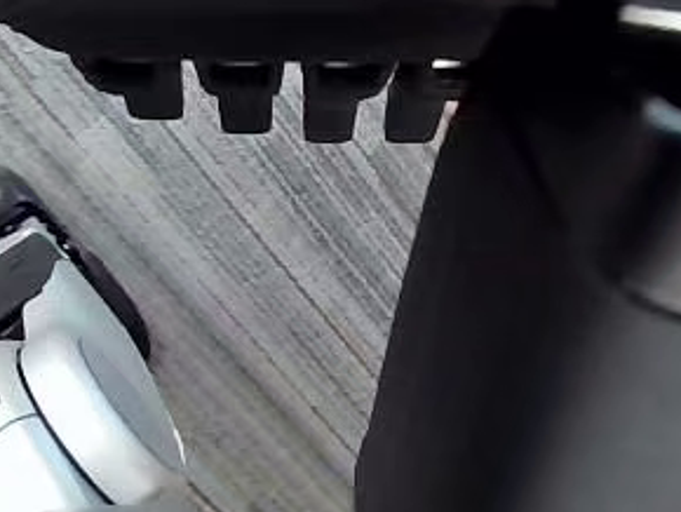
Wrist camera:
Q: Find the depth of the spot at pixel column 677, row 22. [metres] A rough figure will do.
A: I'd say 0.05 metres.
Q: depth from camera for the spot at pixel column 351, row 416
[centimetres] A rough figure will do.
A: That's 65 centimetres.
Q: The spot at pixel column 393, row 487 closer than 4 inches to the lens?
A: yes
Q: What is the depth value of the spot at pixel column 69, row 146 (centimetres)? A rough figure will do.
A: Estimated at 52 centimetres.
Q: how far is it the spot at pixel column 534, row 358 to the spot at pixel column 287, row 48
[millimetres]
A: Just about 36 millimetres.
